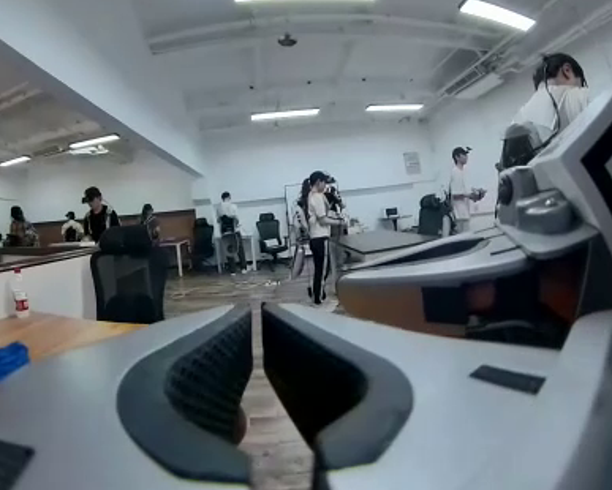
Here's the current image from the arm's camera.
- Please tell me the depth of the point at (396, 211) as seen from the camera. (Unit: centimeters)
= 542.2
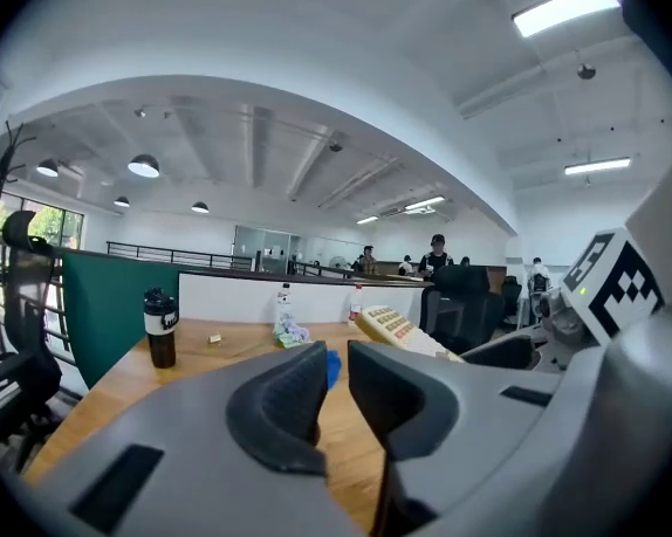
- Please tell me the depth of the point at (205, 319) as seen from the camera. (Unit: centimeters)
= 66.3
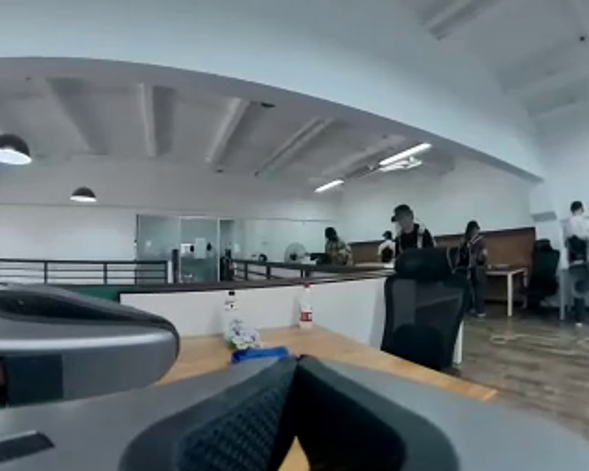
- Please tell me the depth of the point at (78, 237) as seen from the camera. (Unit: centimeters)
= 477.5
